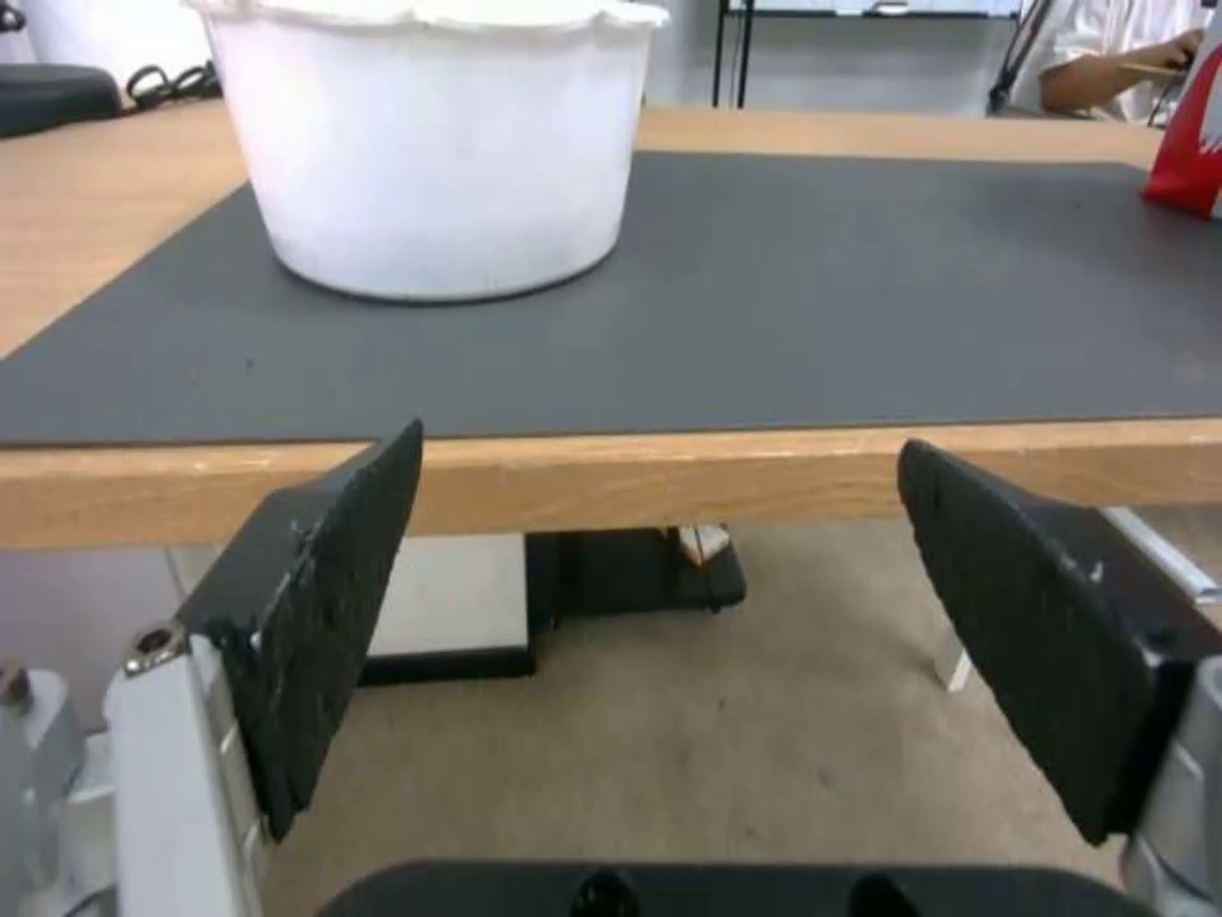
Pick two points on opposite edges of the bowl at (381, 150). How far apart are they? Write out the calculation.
True size ≈ 18.6 cm
Edge pixels: (242, 150), (632, 150)
Apparent size = 632 − 242 = 390 px
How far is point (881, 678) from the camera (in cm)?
118.6
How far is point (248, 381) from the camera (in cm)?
23.8
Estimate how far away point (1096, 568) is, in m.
0.08
